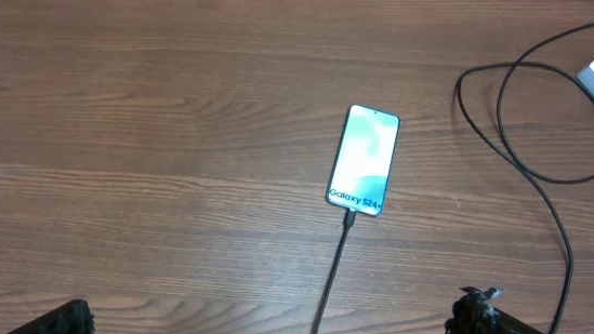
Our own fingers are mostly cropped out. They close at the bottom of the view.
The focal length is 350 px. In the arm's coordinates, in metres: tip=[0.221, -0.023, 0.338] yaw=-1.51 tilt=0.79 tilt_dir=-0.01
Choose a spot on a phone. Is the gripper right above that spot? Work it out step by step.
Phone: at (356, 190)
Going straight down, the gripper lands at: (240, 316)
Error right in the image ~ 0.150 m
Error up in the image ~ 0.163 m
Image right, in the arm's axes = (cos(yaw), sin(yaw)) = (cos(-1.51), sin(-1.51)) = (0.061, -0.998)
Image up, in the arm's axes = (-sin(yaw), cos(yaw)) = (0.998, 0.061)
Move = error right * image right + error up * image up = 0.150 * (0.061, -0.998) + 0.163 * (0.998, 0.061) = (0.172, -0.140) m
New position = tip + move = (0.221, -0.023) + (0.172, -0.140) = (0.393, -0.163) m
Distance to move = sqrt(0.172**2 + (-0.140)**2) = 0.222 m
Lined up (within 0.02 m)? 0.222 >= 0.02, so no
